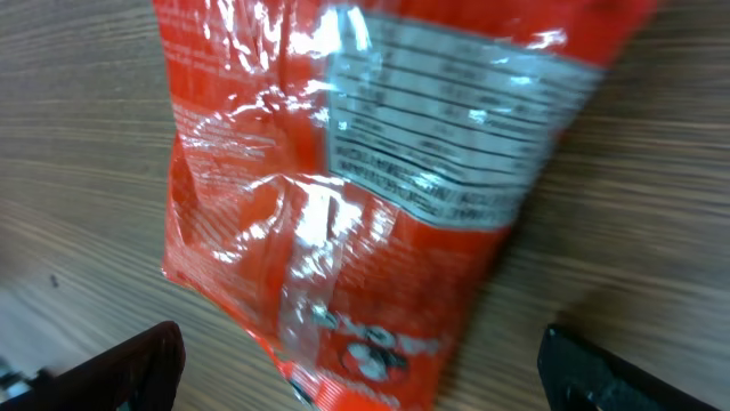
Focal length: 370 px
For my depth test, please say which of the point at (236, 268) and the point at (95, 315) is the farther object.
the point at (95, 315)
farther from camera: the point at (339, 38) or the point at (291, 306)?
The point at (291, 306).
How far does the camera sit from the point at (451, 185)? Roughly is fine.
Approximately 7 cm.
